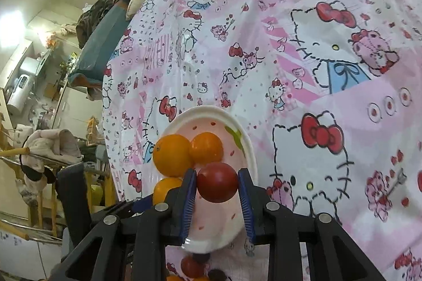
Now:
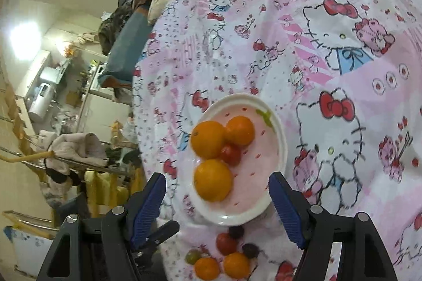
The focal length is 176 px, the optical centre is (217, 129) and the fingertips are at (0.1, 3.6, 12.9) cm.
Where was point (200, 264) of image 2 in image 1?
out of view
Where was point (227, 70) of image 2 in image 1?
[198, 77]
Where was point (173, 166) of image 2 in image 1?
[138, 178]
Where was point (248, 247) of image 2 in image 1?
[214, 273]
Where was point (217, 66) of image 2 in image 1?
[188, 71]
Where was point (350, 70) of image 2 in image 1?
[342, 89]
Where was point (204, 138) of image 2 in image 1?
[167, 154]
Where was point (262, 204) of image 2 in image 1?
[228, 235]
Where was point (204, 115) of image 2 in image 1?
[169, 127]
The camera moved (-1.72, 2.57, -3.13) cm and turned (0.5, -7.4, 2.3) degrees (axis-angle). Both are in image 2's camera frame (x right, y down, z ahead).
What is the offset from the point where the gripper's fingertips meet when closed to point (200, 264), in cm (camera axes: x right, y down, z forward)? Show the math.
In image 1: out of view, so can't triangulate
Estimated depth ≈ 22.2 cm
Right of the camera ≈ -2.7 cm
Down from the camera ≈ 21.8 cm
From the fingertips = (right, down, depth) - fingertips = (-2.7, 21.8, 22.2) - (0.1, 3.6, 12.9) = (-2.8, 18.2, 9.3) cm
Would closing now pinch that exact spot? no
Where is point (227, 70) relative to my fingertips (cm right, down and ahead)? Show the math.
In image 1: (198, 77)
Lens distortion: small
With the camera's turn undone = (198, 77) rotated by (-0.5, 7.4, -2.3) degrees = (219, 79)
Parallax in y = 79 - 70 = 9 px, too small to triangulate
Estimated depth ≈ 30.2 cm
Right of the camera ≈ 1.9 cm
Down from the camera ≈ -10.6 cm
From the fingertips = (right, down, depth) - fingertips = (1.9, -10.6, 30.2) - (0.1, 3.6, 12.9) = (1.8, -14.2, 17.3) cm
Would closing now pinch that exact spot? no
